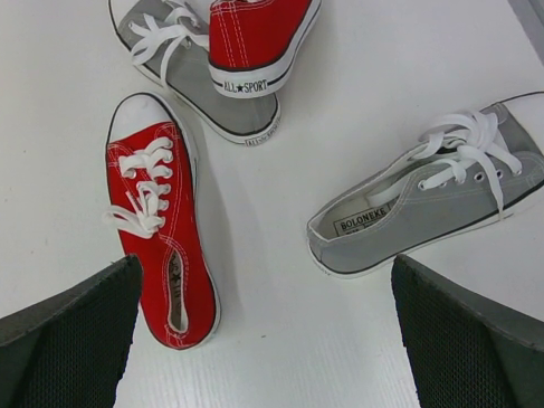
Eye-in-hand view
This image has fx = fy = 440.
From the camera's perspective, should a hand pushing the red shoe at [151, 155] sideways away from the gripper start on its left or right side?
Right.
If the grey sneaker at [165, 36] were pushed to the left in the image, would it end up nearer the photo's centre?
No.
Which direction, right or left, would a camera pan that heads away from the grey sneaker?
Right.
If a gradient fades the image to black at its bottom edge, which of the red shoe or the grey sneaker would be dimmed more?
The red shoe.
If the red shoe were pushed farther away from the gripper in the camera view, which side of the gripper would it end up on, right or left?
Left.
